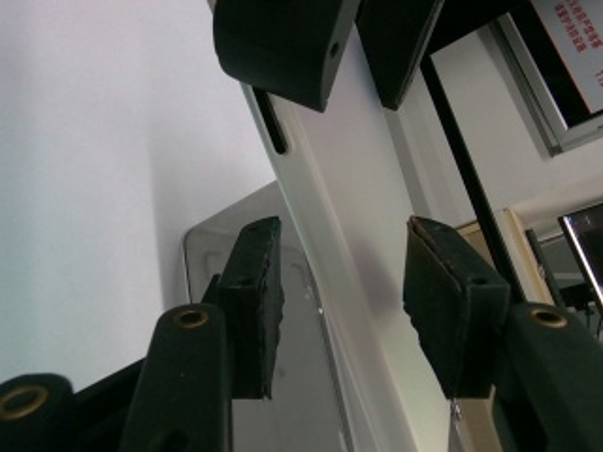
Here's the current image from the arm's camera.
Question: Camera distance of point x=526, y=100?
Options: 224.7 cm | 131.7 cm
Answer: 131.7 cm

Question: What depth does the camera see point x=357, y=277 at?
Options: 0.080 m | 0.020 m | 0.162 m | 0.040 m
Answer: 0.080 m

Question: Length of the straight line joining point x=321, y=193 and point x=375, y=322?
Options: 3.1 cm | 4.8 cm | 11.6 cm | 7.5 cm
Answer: 3.1 cm

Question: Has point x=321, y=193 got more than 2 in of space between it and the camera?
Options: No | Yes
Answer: Yes

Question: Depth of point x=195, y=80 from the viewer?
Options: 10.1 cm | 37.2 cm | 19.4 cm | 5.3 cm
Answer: 37.2 cm

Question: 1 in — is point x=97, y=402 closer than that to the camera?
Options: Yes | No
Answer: No

